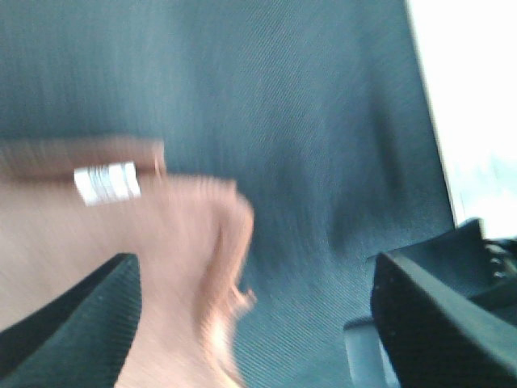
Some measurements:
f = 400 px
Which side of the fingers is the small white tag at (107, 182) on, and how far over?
left: 0.076m

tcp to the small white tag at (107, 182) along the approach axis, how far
0.092m

